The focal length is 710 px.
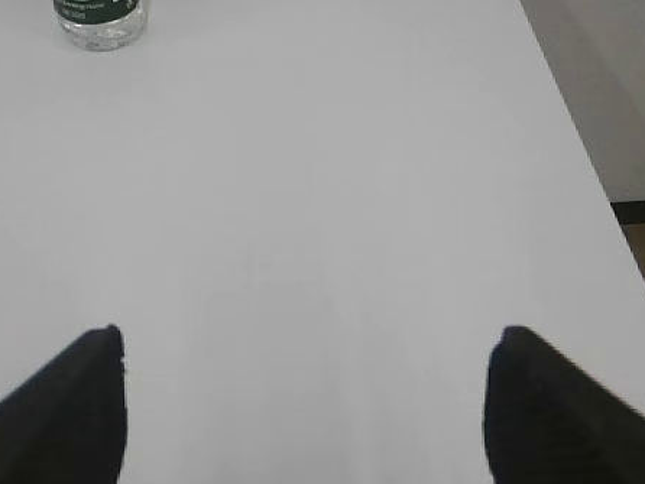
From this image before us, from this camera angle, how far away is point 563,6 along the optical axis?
0.871m

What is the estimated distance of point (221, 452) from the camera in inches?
13.23

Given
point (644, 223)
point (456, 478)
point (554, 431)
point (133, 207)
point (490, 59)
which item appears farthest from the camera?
point (644, 223)

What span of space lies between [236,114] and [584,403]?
15.32 inches

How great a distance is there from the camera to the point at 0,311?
0.370 m

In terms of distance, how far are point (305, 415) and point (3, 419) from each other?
26.9cm

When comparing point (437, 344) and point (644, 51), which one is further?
point (644, 51)

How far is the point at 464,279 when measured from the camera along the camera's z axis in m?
0.396

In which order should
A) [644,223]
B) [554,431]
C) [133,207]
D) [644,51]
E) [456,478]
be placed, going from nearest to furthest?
1. [554,431]
2. [456,478]
3. [133,207]
4. [644,51]
5. [644,223]

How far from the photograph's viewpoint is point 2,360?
356 mm

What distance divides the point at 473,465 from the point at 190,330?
6.05 inches

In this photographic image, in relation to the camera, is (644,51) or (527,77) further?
(644,51)

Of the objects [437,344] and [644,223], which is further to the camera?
[644,223]

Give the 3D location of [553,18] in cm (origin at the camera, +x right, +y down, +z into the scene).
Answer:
(28.9, -28.1, 88.6)

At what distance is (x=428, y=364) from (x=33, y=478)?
0.297m

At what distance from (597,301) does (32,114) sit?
0.357 meters

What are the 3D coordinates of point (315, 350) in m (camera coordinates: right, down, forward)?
(-0.003, 0.055, 0.367)

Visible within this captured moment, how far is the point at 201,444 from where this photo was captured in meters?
0.338

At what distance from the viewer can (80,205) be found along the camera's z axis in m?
0.410

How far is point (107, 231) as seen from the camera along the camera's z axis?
40.1 cm

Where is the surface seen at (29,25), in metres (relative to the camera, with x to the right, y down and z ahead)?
(-0.208, -0.154, 0.495)

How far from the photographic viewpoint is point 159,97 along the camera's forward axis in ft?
1.516

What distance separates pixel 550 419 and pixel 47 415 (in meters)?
0.064
